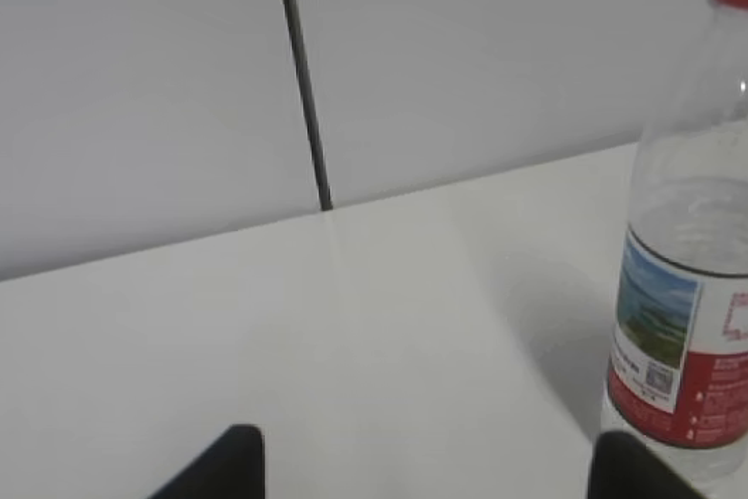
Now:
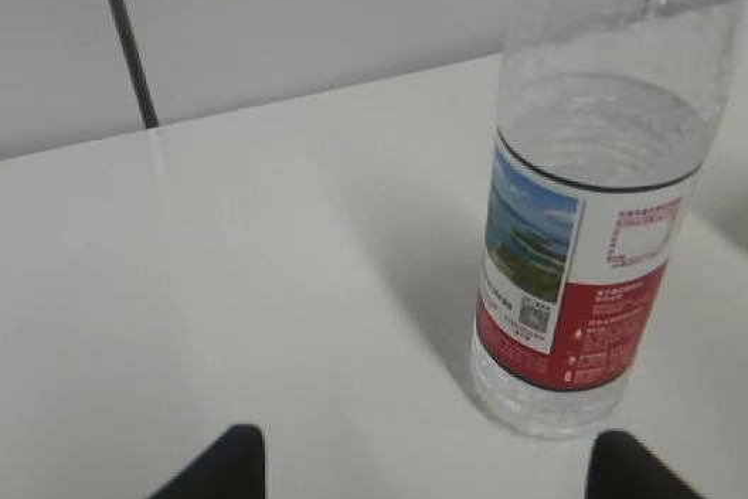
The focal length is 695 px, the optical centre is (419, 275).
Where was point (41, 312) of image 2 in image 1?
[244, 358]
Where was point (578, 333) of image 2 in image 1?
[699, 396]
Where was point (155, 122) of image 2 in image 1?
[330, 205]
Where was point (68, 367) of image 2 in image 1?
[265, 404]
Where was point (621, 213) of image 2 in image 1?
[734, 294]
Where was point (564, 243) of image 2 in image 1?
[685, 318]
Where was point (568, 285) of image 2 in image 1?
[689, 354]
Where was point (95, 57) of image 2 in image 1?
[288, 152]
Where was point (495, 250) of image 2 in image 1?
[624, 322]
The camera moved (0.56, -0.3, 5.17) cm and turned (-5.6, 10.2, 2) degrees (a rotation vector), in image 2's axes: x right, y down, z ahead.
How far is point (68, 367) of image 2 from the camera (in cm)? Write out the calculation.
Match in image 1: (265, 404)
Lens distortion: small
Without the rotation = (265, 404) rotated by (5.6, -10.2, -2) degrees = (135, 348)
Disparity in x = 135 − 68 = 67 px
Pixels from centre = 135 − 419 = -284 px
Depth = (focal length × move right − pixels from centre × move ahead) / disparity = (695 × 0.56 − (-284) × 5.17) / 67 = (389.2 − (-1468.28)) / 67 = 1857.48 / 67 = 27.7 cm
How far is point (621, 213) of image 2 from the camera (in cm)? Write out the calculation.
Match in image 1: (734, 294)
Lens distortion: small
Without the rotation = (734, 294) rotated by (5.6, -10.2, -2) degrees = (594, 218)
Disparity in x = 594 − 621 = -27 px
Pixels from centre = 594 − 419 = 175 px
Depth = (focal length × move right − pixels from centre × move ahead) / disparity = (695 × 0.56 − 175 × 5.17) / (-27) = (389.2 − 904.75) / (-27) = -515.55 / (-27) = 19.1 cm
